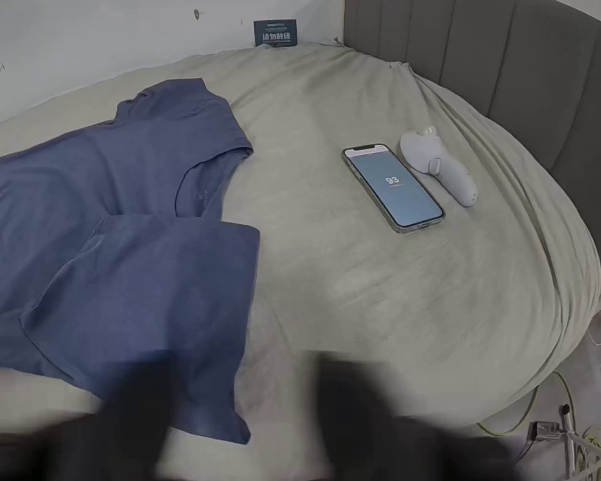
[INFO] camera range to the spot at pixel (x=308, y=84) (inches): 20.2
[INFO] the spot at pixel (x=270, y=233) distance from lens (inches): 10.3
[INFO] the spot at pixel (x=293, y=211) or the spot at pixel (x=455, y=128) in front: spot at pixel (x=293, y=211)
